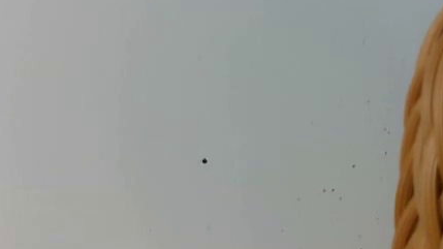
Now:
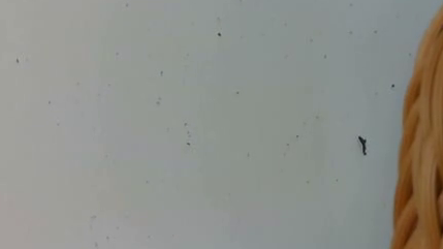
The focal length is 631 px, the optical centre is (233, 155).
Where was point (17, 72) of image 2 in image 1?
out of view
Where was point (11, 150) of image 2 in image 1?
out of view
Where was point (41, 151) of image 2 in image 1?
out of view
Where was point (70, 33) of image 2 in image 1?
out of view
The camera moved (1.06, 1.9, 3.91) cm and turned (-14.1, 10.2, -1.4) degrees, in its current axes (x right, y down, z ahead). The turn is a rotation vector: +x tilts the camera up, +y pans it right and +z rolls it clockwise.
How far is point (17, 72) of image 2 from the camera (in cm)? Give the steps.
Same point in image 1: out of view, so can't triangulate
Depth by eye ≈ 22.4 cm
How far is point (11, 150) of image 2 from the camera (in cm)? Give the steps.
Same point in image 1: out of view, so can't triangulate
Depth by eye ≈ 22.6 cm
